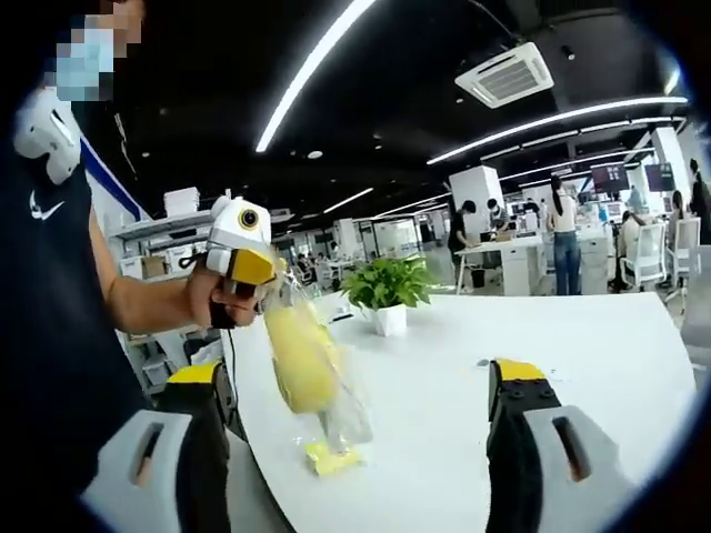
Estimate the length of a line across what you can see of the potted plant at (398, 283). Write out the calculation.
Real size ≈ 28.6 cm
Opposite edges: (370, 309), (423, 261)
Apparent size = sqrt((423 - 370)^2 + (309 - 261)^2) = 72 px
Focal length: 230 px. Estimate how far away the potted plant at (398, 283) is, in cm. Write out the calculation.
Depth = focal length * real size / apparent size = 230 * 28.6 / 72 = 91.4 cm
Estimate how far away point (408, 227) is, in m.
5.94
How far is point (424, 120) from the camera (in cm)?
276.0
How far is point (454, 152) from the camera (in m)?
3.76
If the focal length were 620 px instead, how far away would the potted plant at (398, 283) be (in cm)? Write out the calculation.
Depth = focal length * real size / apparent size = 620 * 28.6 / 72 = 246.3 cm
